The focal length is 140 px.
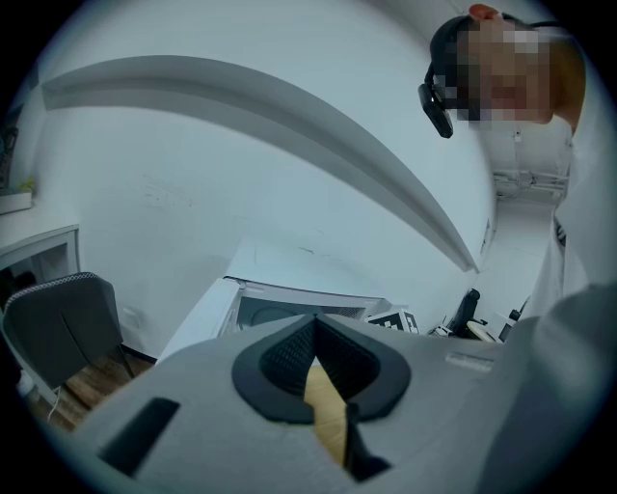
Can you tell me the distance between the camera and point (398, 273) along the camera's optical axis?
2.990 ft

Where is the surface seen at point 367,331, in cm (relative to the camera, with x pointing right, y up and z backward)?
(3.5, -5.3, -7.9)

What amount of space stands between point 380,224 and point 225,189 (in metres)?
0.76

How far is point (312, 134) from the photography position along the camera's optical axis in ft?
1.73

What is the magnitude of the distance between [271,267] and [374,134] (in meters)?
0.58

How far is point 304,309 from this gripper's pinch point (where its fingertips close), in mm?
460

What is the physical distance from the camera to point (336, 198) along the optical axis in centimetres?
63.1

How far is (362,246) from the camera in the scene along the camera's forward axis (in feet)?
2.43

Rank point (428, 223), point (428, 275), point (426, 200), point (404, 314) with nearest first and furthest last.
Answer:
1. point (404, 314)
2. point (426, 200)
3. point (428, 223)
4. point (428, 275)

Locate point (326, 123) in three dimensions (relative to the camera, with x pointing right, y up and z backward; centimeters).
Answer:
(6.1, 48.8, -47.9)

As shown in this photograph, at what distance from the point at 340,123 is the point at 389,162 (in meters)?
0.28

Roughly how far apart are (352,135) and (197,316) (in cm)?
69.9

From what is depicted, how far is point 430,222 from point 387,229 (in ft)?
1.72

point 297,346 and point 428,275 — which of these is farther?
point 428,275

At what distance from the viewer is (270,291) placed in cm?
22.5

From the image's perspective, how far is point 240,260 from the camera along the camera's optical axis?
257 mm

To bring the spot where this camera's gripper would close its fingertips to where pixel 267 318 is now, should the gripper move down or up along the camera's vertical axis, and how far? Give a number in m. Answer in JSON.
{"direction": "down", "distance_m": 0.177}

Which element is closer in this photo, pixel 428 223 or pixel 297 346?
pixel 297 346

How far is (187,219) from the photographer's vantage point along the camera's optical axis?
443 millimetres

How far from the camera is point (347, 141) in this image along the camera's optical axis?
1.793 feet

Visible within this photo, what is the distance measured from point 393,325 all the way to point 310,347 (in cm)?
15.9

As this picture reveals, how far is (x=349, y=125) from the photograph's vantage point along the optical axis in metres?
0.44

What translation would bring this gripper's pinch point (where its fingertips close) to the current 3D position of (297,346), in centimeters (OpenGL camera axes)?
(-1.7, -1.1, 2.8)

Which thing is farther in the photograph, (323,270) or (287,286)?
(323,270)

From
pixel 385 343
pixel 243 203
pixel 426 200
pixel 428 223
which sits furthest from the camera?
pixel 428 223

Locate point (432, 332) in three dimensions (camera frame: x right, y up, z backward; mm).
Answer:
(1775, -1267, -1571)

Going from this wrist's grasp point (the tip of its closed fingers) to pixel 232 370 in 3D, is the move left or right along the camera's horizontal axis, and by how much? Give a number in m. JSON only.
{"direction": "left", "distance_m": 0.040}
